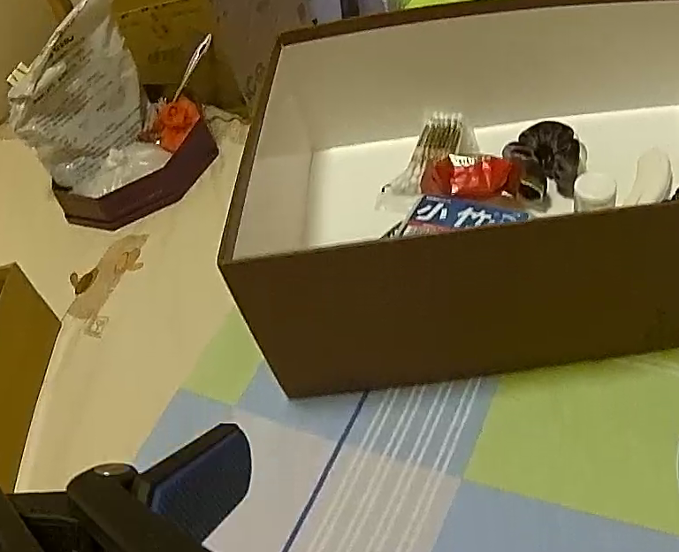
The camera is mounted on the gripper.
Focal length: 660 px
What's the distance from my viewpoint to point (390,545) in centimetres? approx. 32.1 cm
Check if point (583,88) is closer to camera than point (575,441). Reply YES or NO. NO
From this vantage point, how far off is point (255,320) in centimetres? approx. 34.6 cm
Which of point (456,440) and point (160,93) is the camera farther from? point (160,93)
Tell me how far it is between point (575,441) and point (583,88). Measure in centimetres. approx. 30.5 cm
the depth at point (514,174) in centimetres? approx. 44.1 cm
